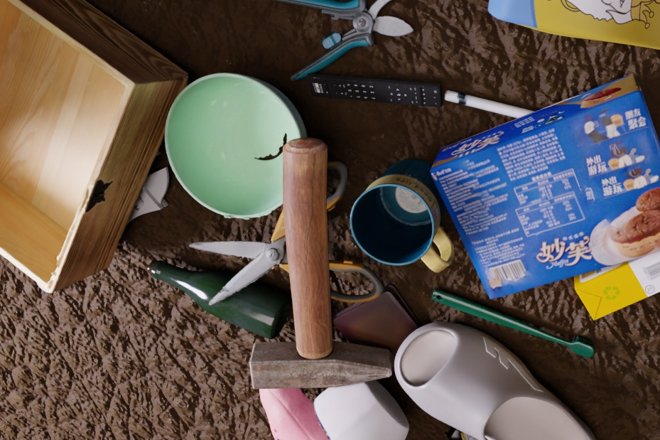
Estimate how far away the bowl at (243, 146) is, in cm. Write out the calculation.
Edge pixels: (235, 74), (235, 218)
Physical size across the view ≈ 15.3 cm
Size in the image = 218 − 74 = 144 px
Focal length ≈ 650 px
Distance = focal length × physical size / size in the image = 650 × 15.3 / 144 = 69.1 cm
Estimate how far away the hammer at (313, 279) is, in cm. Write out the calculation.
Edge pixels: (315, 138), (321, 388)
Physical size across the view ≈ 26.3 cm
Size in the image = √((321 − 315)² + (388 − 138)²) = 250 px
Distance = focal length × physical size / size in the image = 650 × 26.3 / 250 = 68.4 cm
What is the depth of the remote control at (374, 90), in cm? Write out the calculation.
Edge pixels: (309, 84), (442, 96)
Physical size across the view ≈ 13.8 cm
Size in the image = √((442 − 309)² + (96 − 84)²) = 134 px
Distance = focal length × physical size / size in the image = 650 × 13.8 / 134 = 66.9 cm
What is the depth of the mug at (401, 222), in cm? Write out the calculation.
Edge pixels: (403, 159), (403, 265)
Physical size across the view ≈ 10.8 cm
Size in the image = 265 − 159 = 106 px
Distance = focal length × physical size / size in the image = 650 × 10.8 / 106 = 66.2 cm
